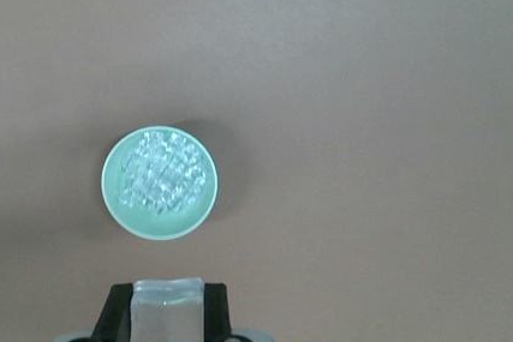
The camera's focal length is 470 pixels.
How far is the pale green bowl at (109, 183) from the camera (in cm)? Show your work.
Real size ≈ 13.6 cm
Edges: (101, 183), (218, 183)
Size in pixels = 218 − 101 = 117 px
Distance from the camera = focal length × real size ÷ size in pixels = 470 × 13.6 ÷ 117 = 54.6 cm
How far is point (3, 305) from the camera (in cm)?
61.9
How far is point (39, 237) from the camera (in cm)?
60.4
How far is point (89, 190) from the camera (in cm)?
59.5
